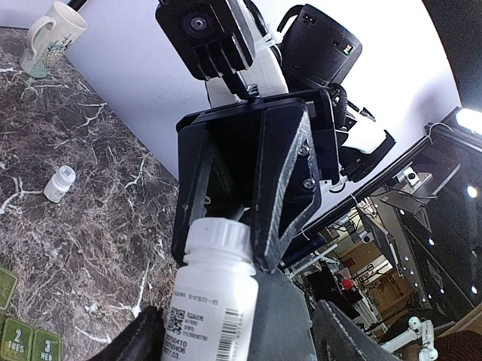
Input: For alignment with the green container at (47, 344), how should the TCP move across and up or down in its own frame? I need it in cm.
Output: left by 17.1 cm; down by 11.2 cm
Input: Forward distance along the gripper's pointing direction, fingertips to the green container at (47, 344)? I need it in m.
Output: about 0.021 m
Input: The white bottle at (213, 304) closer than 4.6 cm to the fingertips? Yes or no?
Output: yes
